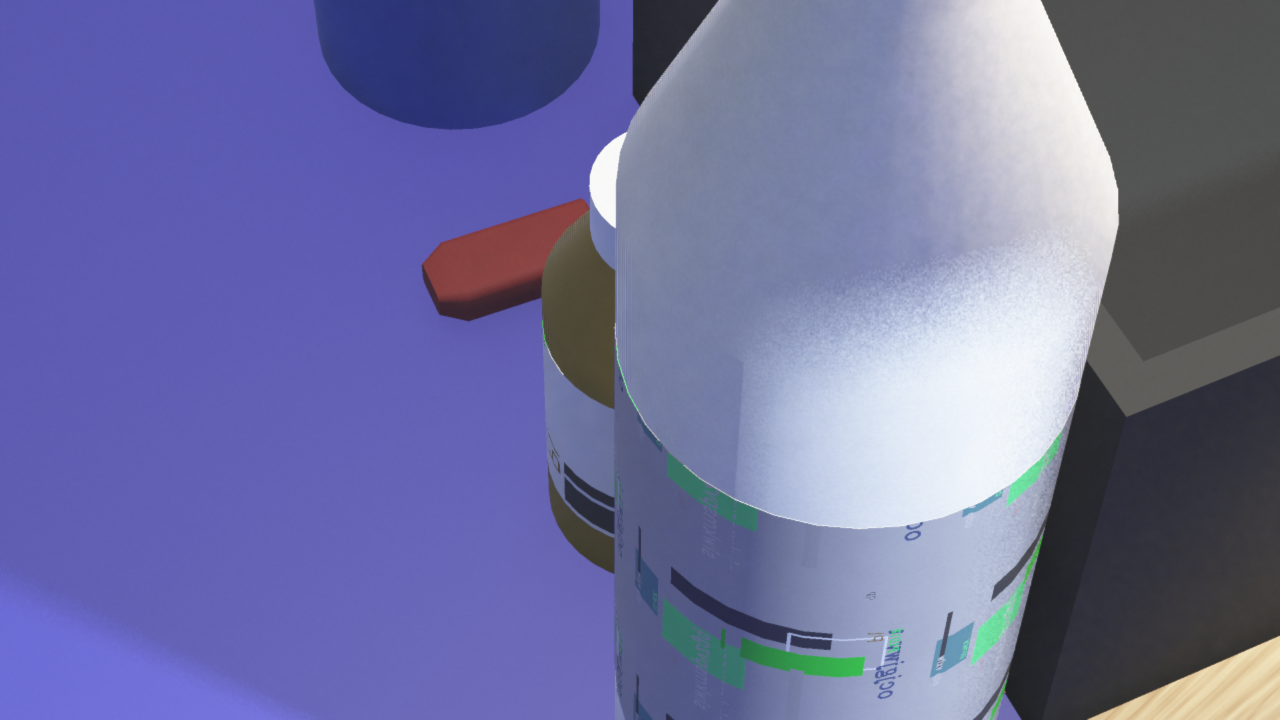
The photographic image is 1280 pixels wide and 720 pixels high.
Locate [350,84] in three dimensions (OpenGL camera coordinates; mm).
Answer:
(-72, 69, -650)

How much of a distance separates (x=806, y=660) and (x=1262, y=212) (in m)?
0.244

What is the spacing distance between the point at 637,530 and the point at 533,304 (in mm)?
180

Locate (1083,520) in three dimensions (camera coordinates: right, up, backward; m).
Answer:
(0.082, -0.030, -0.484)

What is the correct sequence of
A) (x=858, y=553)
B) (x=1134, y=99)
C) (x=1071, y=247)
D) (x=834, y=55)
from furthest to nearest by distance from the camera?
(x=1134, y=99) → (x=858, y=553) → (x=1071, y=247) → (x=834, y=55)

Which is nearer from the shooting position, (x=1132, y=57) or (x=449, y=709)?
(x=449, y=709)

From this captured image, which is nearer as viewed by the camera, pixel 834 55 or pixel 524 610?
pixel 834 55

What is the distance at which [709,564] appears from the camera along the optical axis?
0.424 m

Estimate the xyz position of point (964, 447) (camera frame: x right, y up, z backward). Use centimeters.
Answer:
(4.8, -1.3, -38.9)

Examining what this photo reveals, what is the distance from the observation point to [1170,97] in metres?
0.651

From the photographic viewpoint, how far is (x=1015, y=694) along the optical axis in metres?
0.549

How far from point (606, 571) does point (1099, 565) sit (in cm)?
12.3

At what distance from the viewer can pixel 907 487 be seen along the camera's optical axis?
1.290 feet

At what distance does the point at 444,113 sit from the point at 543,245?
0.173 feet

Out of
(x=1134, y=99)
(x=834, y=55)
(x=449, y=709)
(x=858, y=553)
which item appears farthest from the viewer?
(x=1134, y=99)

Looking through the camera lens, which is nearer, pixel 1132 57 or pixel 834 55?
pixel 834 55

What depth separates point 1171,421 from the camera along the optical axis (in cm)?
46.0

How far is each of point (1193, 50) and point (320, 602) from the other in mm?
264

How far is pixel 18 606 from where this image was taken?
565 mm

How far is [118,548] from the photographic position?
1.884 feet

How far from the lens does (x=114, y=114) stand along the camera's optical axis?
0.649 meters

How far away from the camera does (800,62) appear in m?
0.351

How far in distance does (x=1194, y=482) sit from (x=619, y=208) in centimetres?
14.8
